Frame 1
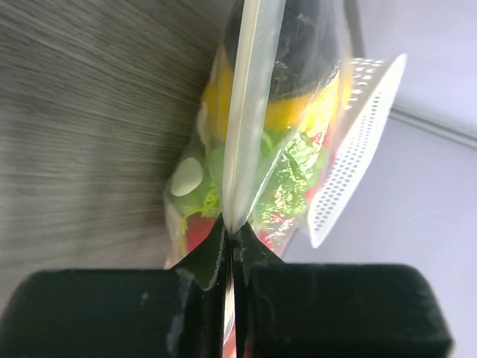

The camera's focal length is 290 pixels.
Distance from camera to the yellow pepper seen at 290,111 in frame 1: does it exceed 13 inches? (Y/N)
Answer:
N
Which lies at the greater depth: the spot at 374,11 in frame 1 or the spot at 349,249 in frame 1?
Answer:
the spot at 349,249 in frame 1
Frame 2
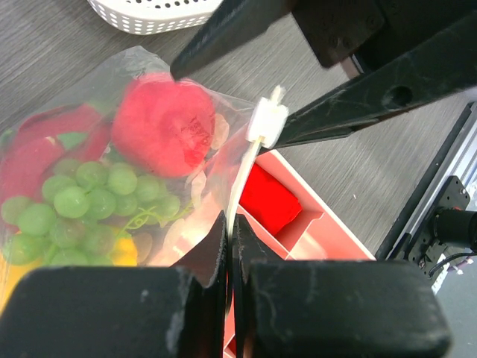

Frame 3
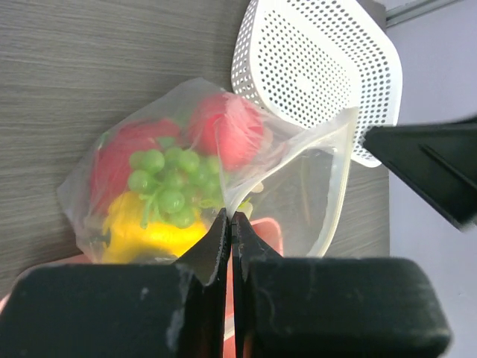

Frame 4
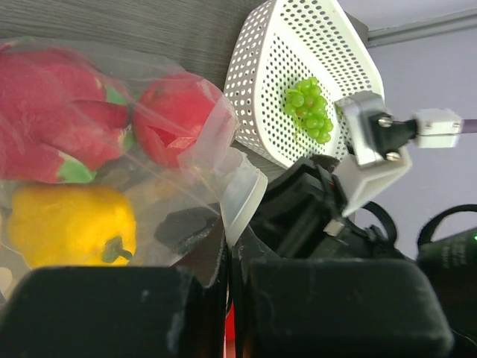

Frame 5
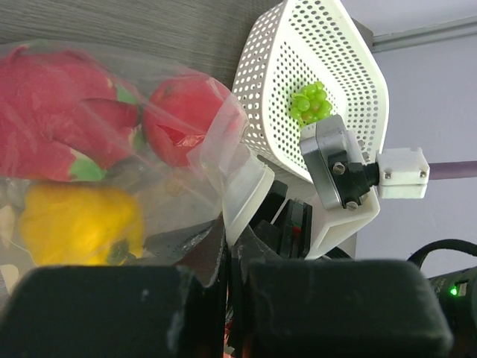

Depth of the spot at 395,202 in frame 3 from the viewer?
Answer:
29.6 inches
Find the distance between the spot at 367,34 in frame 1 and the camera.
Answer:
18.0 inches
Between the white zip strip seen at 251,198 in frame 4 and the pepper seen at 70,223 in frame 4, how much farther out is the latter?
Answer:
2.6 inches
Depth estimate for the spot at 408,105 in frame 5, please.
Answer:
26.8 inches
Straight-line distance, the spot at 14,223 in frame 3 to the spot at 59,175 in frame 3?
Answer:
2.5 inches
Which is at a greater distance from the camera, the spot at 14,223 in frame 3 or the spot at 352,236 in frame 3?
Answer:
the spot at 352,236 in frame 3
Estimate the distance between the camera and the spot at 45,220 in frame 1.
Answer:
6.4 inches
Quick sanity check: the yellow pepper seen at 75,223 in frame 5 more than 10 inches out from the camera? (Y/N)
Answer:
N
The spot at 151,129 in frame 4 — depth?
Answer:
9.0 inches
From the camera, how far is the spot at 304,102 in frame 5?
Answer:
17.7 inches
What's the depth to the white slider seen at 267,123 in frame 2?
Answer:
4.1 inches
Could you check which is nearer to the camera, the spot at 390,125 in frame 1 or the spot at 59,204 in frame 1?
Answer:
the spot at 59,204 in frame 1
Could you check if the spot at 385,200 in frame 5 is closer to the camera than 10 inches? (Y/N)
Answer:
N
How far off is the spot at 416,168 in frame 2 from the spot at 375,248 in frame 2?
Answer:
6.5 inches
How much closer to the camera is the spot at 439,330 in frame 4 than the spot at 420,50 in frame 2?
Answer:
2.6 inches
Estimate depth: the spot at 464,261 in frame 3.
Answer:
25.7 inches
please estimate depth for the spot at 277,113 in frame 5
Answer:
17.9 inches
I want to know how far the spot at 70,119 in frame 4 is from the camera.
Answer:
8.0 inches
